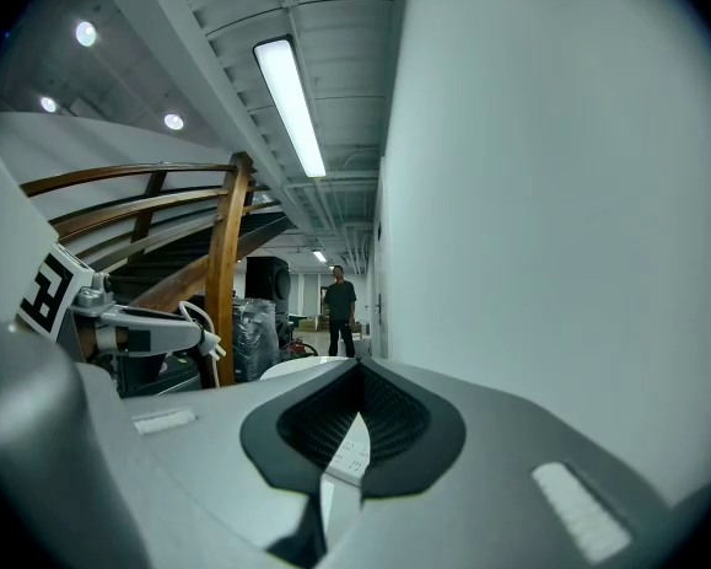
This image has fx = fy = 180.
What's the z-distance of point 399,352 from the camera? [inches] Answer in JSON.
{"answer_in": 33.6}
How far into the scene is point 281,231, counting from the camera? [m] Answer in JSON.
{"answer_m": 2.347}
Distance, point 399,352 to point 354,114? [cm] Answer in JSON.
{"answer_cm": 166.8}
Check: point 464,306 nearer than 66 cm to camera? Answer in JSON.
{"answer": true}
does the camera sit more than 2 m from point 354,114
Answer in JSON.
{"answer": false}
